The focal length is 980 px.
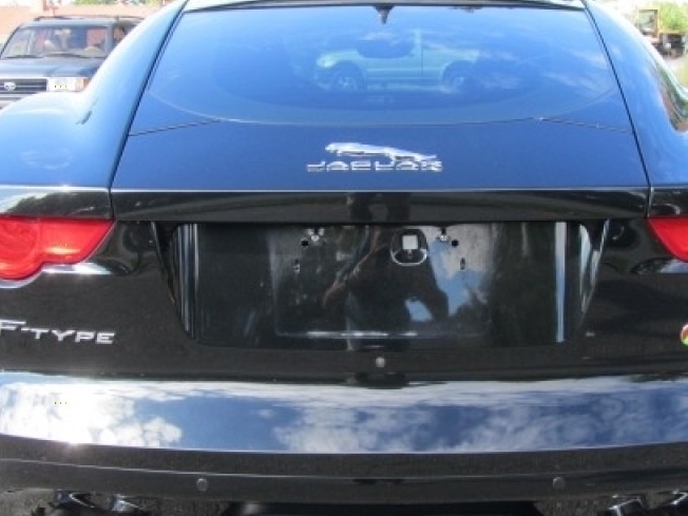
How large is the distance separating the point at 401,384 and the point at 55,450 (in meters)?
0.73

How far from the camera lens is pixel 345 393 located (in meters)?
2.02

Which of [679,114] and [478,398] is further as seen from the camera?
[679,114]

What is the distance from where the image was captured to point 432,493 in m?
1.99

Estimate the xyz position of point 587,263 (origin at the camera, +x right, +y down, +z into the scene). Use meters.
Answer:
(0.51, 0.01, 2.02)

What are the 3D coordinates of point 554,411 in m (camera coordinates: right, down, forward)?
(0.43, 0.31, 1.98)

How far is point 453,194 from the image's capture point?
76.8 inches

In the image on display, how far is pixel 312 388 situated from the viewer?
6.65 ft

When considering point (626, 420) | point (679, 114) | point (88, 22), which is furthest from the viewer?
point (88, 22)

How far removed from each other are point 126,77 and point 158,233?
0.63 m

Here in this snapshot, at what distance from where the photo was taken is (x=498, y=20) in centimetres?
281

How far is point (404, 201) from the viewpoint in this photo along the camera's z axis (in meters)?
1.95

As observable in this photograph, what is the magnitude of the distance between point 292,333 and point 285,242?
19 cm

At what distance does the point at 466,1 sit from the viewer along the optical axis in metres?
2.98

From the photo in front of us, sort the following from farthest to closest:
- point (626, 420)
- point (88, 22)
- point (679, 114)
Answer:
point (88, 22) → point (679, 114) → point (626, 420)

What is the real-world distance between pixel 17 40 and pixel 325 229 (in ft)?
49.6

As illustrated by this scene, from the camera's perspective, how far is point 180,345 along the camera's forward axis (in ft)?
6.74

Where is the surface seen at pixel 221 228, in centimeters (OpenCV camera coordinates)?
(-25, -6, 204)

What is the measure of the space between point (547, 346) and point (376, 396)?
14.6 inches

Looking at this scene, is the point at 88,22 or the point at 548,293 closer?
the point at 548,293

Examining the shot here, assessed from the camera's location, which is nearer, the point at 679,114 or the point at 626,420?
the point at 626,420

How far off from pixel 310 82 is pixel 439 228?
24.2 inches

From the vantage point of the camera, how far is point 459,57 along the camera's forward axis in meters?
2.60
